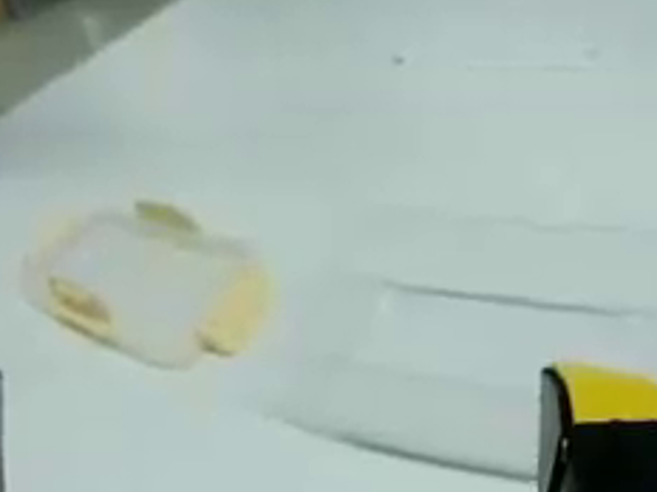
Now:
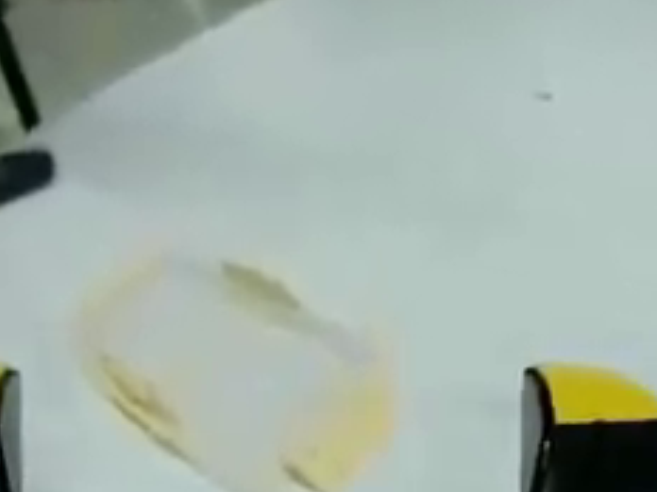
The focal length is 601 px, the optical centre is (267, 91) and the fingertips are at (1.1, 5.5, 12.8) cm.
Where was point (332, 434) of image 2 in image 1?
[233, 314]
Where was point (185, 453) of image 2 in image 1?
[117, 344]
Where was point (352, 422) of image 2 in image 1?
[249, 304]
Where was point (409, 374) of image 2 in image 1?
[295, 266]
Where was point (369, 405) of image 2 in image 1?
[262, 291]
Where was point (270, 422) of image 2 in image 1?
[184, 313]
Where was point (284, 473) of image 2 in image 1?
[197, 346]
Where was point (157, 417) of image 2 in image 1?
[94, 318]
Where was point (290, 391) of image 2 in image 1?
[197, 289]
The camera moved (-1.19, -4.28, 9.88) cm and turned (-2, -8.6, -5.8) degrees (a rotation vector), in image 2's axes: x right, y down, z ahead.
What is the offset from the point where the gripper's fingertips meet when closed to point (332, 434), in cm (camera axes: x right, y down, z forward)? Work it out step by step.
Match in image 1: (233, 314)
Lens distortion: too large to triangulate
Depth: about 25.7 cm
Right of the camera: about 3.2 cm
Down from the camera: about 16.7 cm
From the fingertips = (right, down, depth) - fingertips = (3.2, 16.7, 25.7) - (1.1, 5.5, 12.8) = (2.1, 11.2, 12.9) cm
Between the fingers? no
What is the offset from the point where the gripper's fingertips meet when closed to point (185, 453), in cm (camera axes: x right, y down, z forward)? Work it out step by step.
Match in image 1: (117, 344)
Lens distortion: too large to triangulate
Depth: about 26.0 cm
Right of the camera: about -4.1 cm
Down from the camera: about 18.2 cm
From the fingertips = (right, down, depth) - fingertips = (-4.1, 18.2, 26.0) - (1.1, 5.5, 12.8) = (-5.2, 12.7, 13.2) cm
Between the fingers? no
